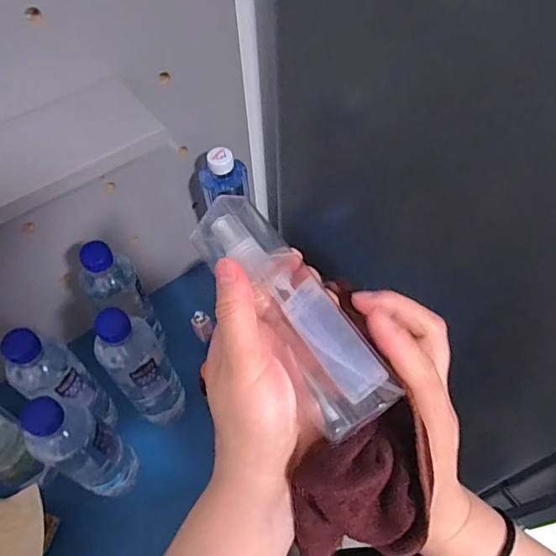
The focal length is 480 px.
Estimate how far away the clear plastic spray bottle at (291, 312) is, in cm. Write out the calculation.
Endpoints: (214, 200), (371, 421)
True span ≈ 15.6 cm
Apparent span = √((371 - 214)² + (421 - 200)²) = 271 px
Depth = focal length · true span / apparent span = 480 · 15.6 / 271 = 27.6 cm
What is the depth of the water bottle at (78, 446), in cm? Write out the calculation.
Endpoints: (22, 409), (136, 479)
True span ≈ 13.9 cm
Apparent span = √((136 - 22)² + (479 - 409)²) = 134 px
Depth = focal length · true span / apparent span = 480 · 13.9 / 134 = 49.8 cm
